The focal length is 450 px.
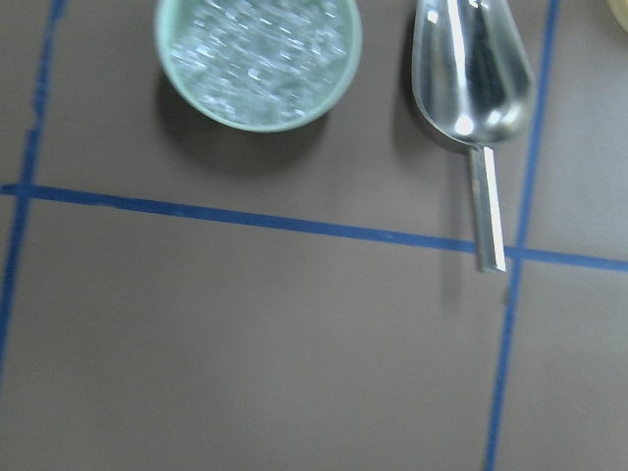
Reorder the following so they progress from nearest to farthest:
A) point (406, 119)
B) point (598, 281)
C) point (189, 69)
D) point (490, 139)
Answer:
point (189, 69), point (490, 139), point (406, 119), point (598, 281)

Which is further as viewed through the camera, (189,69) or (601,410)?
(601,410)

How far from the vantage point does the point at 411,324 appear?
0.383 metres

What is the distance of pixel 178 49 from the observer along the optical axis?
31.7 cm

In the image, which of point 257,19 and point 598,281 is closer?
point 257,19

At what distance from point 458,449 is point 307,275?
0.658 ft

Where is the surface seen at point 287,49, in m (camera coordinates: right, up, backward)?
(-0.020, 0.137, -0.337)

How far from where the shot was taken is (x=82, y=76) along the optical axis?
0.342 meters

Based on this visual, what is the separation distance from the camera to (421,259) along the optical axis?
384 millimetres

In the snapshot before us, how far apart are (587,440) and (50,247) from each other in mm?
483

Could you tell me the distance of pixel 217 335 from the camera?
35.7cm

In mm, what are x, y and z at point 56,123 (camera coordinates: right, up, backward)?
(-194, 83, -339)

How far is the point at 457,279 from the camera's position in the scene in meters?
0.390

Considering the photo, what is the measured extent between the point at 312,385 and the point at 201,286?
0.120m

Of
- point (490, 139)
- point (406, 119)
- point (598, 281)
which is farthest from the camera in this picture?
point (598, 281)

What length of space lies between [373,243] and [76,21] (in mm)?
287

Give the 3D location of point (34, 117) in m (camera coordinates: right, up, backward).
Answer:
(-0.208, 0.087, -0.336)

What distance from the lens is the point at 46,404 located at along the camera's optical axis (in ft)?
1.107

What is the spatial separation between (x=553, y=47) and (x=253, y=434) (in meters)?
0.422

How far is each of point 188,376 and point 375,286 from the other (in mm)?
165

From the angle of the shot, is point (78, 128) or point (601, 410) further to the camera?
point (601, 410)

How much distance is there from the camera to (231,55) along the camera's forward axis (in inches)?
13.03

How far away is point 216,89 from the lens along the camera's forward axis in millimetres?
327
